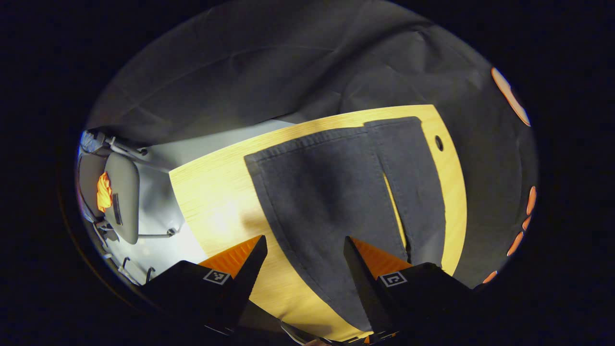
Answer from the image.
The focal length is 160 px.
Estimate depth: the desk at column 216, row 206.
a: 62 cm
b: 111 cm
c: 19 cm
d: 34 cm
c
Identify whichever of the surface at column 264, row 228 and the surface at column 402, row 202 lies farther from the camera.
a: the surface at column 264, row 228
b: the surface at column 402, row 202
b
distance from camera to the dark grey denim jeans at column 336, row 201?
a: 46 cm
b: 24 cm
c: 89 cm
b
